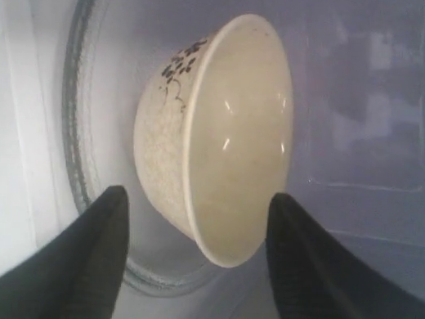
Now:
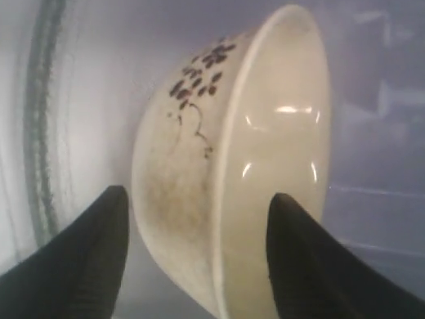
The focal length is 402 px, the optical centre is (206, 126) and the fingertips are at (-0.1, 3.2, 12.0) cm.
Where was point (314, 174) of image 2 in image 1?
[282, 149]
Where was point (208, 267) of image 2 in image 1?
[181, 186]
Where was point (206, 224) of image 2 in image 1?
[180, 157]
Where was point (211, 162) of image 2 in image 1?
[184, 114]
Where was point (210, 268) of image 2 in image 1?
[182, 187]
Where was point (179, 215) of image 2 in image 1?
[163, 153]
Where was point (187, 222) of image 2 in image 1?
[168, 157]
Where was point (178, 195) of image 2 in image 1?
[163, 139]
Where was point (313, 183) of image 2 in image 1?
[280, 156]
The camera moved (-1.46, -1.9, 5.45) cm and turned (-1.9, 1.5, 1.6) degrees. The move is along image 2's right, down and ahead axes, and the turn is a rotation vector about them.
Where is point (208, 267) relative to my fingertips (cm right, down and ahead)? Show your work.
Same point in image 1: (181, 186)
Lens distortion: small
Without the rotation = (181, 186) rotated by (1.9, -1.5, -1.6) degrees = (172, 173)
Shift in y = 173 - 267 = -94 px
Pixels from centre = 173 - 126 = 47 px
Depth = (focal length × move down - pixels from centre × move ahead) / shift = (402 × (-1.9) - 47 × 5.45) / (-94) = (-763.8 - 256.15) / (-94) = -1019.95 / (-94) = 10.9 cm
Right of the camera = (x - centre x) × depth / focal length = (208 - 206) × 10.9 / 402 = 0.1 cm
Down from the camera = (y - centre y) × depth / focal length = (267 - 126) × 10.9 / 402 = 3.8 cm
Offset = (right, down, depth) - fingertips = (0.1, 3.8, 10.9) - (-0.1, 3.2, 12.0) = (0.2, 0.6, -1.1) cm
Is that point where the fingertips would close? yes
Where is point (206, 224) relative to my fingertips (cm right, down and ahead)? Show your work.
Same point in image 1: (180, 157)
Lens distortion: small
Without the rotation = (180, 157) rotated by (1.9, -1.5, -1.6) degrees = (170, 145)
Shift in y = 145 - 224 = -79 px
Pixels from centre = 145 - 126 = 19 px
Depth = (focal length × move down - pixels from centre × move ahead) / shift = (402 × (-1.9) - 19 × 5.45) / (-79) = (-763.8 - 103.55) / (-79) = -867.35 / (-79) = 11.0 cm
Right of the camera = (x - centre x) × depth / focal length = (206 - 206) × 11.0 / 402 = 0.0 cm
Down from the camera = (y - centre y) × depth / focal length = (224 - 126) × 11.0 / 402 = 2.7 cm
Offset = (right, down, depth) - fingertips = (0.0, 2.7, 11.0) - (-0.1, 3.2, 12.0) = (0.1, -0.5, -1.0) cm
Is that point where the fingertips would close? yes
